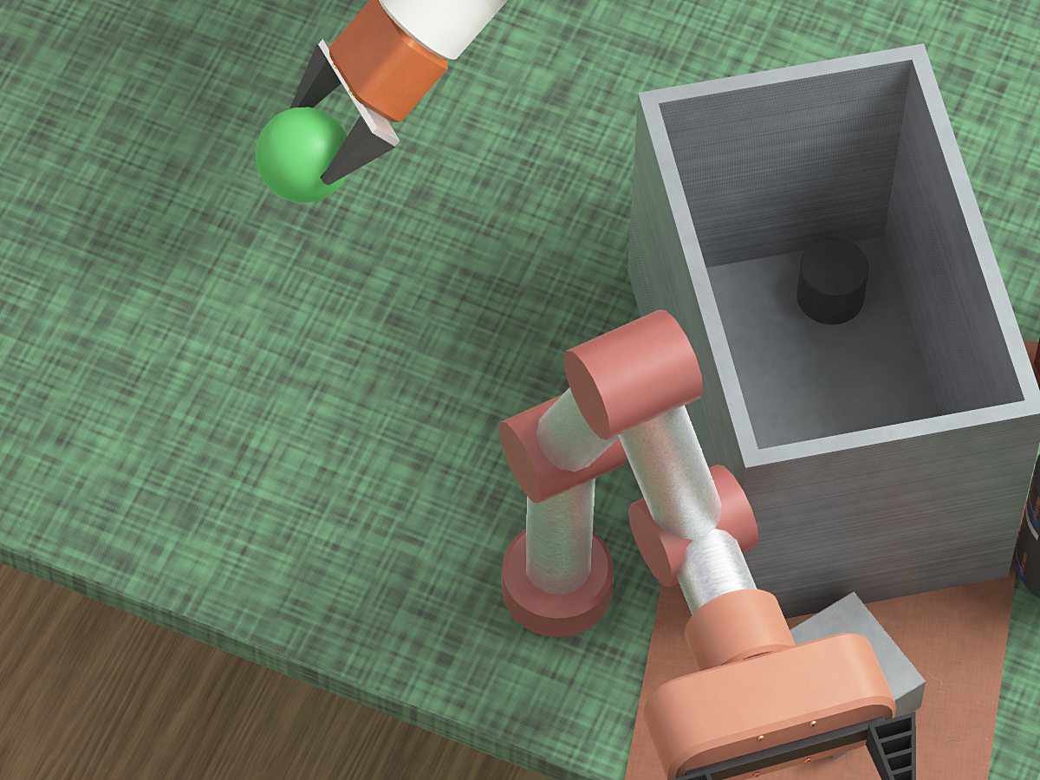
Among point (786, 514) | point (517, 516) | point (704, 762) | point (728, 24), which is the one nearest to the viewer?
point (704, 762)

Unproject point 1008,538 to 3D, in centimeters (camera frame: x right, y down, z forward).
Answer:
(33.1, 10.1, 272.3)

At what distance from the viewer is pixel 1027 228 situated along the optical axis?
115.20 inches

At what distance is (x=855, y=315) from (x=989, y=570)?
22.9cm

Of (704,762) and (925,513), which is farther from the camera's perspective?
(925,513)

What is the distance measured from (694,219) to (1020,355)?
0.324 metres

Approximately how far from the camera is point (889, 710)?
2470 millimetres

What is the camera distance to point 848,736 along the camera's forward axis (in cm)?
246.7

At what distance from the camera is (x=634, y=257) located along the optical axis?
2.856 metres

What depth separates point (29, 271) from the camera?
289.8 centimetres

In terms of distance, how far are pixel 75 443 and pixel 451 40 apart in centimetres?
39.3

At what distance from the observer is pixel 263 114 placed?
117.01 inches

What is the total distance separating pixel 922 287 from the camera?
2.822 meters

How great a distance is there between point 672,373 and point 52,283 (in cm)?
68.3

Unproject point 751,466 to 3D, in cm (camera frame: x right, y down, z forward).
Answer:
(14.8, 4.9, 256.1)

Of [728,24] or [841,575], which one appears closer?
[841,575]

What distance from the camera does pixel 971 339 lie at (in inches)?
106.42
